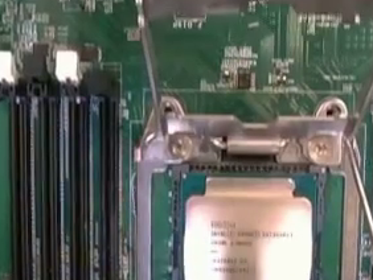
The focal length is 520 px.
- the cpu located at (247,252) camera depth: 6.7 inches
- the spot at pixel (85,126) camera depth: 7.0 inches
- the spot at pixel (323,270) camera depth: 6.8 inches
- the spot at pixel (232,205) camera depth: 6.7 inches
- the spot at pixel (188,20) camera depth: 7.1 inches
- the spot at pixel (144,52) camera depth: 7.0 inches
